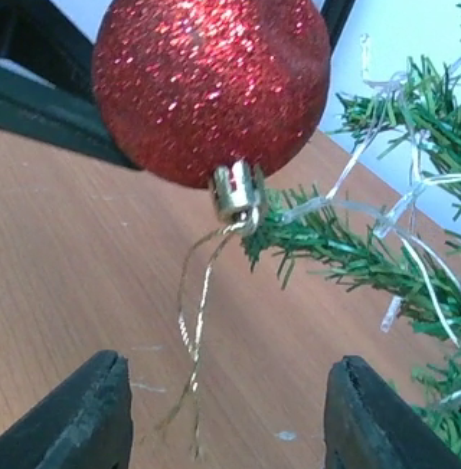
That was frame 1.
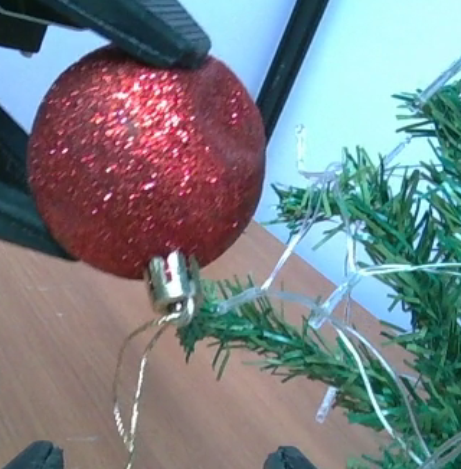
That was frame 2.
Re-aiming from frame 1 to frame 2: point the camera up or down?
up
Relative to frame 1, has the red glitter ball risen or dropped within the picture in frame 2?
dropped
